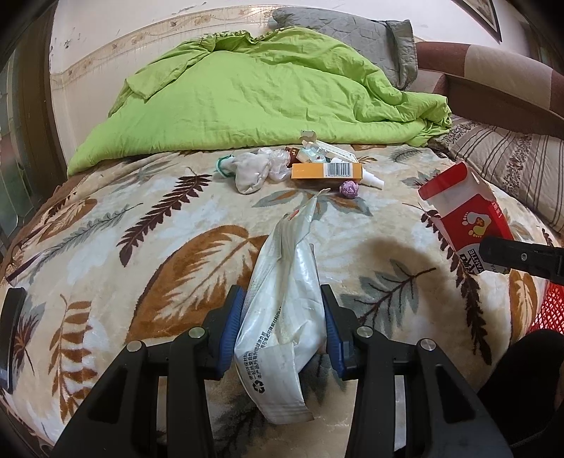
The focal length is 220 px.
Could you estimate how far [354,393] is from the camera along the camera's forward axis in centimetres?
10.7

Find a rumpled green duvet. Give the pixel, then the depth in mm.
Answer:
(254, 95), 517 mm

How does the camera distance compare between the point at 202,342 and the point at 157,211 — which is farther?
the point at 157,211

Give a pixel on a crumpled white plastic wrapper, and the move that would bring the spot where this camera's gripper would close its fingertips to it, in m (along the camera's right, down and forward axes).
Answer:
(282, 292), offset (0.001, -0.007, -0.029)

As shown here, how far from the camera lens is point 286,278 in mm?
103

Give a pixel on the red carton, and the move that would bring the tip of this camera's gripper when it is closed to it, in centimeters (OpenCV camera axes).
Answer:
[465,215], offset (13.4, -4.9, -1.6)

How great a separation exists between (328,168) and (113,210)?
0.35 metres

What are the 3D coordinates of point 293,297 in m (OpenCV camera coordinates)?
(0.006, 0.029, 0.097)

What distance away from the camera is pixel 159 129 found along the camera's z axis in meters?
0.45

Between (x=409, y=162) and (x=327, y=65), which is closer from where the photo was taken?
(x=409, y=162)

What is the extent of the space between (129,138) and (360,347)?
635 mm

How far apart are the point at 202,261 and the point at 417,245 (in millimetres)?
228

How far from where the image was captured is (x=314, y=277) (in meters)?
0.10

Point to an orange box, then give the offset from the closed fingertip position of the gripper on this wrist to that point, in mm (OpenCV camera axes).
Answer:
(324, 172), offset (63, -125, 168)

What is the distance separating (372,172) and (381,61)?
74.2 centimetres

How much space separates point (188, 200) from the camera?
293 millimetres

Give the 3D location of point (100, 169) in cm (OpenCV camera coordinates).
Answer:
(-53.5, -19.3, 45.7)

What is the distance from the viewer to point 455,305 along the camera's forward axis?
0.467 feet

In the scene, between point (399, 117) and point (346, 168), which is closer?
point (346, 168)

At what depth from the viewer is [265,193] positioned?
310 millimetres

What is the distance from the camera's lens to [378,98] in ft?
1.85

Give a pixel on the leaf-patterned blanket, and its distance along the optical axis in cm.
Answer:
(141,247), 20.5 cm
